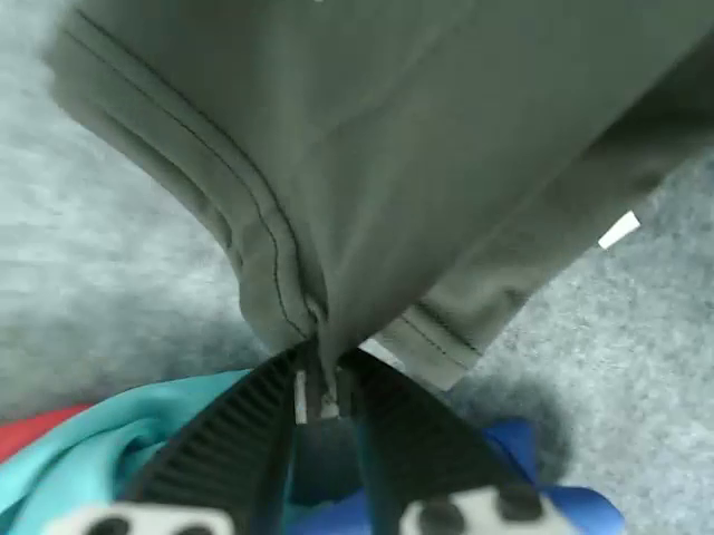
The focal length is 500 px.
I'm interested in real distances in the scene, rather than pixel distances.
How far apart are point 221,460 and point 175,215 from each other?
4.19 inches

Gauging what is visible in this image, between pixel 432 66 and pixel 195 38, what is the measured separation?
6.9 centimetres

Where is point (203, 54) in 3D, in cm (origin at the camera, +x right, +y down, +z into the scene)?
(-4.4, -6.2, 14.5)

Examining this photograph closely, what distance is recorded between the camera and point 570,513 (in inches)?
6.13

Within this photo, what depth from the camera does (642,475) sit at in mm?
199

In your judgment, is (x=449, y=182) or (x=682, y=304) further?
(x=682, y=304)

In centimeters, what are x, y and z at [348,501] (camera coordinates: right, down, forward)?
(-0.2, 7.6, 16.5)

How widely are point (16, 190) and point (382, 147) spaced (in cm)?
12.9

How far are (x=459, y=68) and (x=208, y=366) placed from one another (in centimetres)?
13.7

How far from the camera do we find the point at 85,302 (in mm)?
188

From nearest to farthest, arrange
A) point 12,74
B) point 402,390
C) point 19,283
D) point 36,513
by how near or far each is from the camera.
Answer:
point 402,390 → point 36,513 → point 12,74 → point 19,283

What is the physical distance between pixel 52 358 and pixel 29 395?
2.3cm

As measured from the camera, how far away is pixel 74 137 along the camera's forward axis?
0.167 metres

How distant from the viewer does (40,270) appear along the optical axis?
0.607 feet

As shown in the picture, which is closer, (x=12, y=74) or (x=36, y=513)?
(x=36, y=513)

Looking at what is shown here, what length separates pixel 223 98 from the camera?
145 millimetres

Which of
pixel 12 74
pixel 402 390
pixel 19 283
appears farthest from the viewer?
pixel 19 283

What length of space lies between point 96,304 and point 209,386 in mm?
56

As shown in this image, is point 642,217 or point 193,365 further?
point 193,365

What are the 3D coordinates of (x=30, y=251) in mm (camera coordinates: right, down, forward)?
(-118, -6, 183)

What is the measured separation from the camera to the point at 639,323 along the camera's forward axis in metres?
0.177

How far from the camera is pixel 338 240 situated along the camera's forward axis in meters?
0.152

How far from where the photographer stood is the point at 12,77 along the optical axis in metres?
0.162
